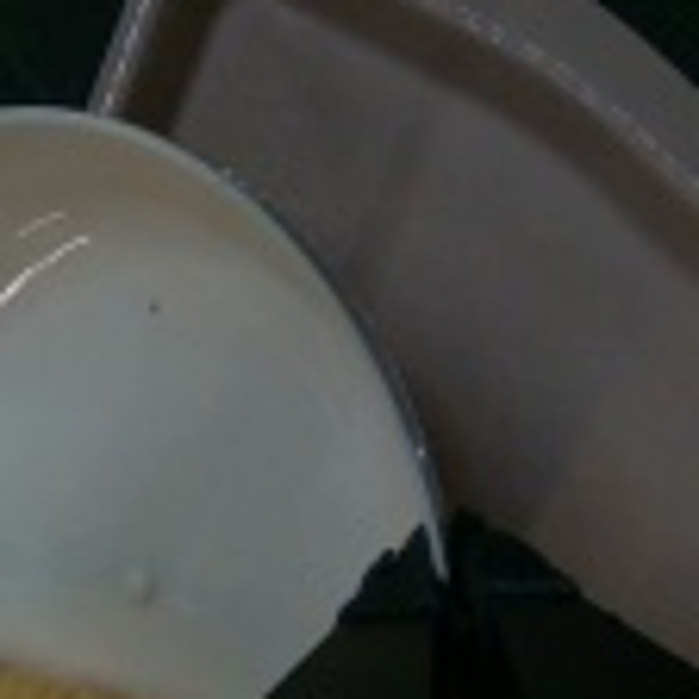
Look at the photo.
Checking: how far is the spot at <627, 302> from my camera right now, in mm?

184

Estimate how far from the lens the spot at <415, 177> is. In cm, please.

19.2

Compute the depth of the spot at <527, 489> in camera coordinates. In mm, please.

188

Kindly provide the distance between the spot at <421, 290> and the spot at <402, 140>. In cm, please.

2.2

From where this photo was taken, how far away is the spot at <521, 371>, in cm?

18.8

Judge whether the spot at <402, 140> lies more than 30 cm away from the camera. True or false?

False

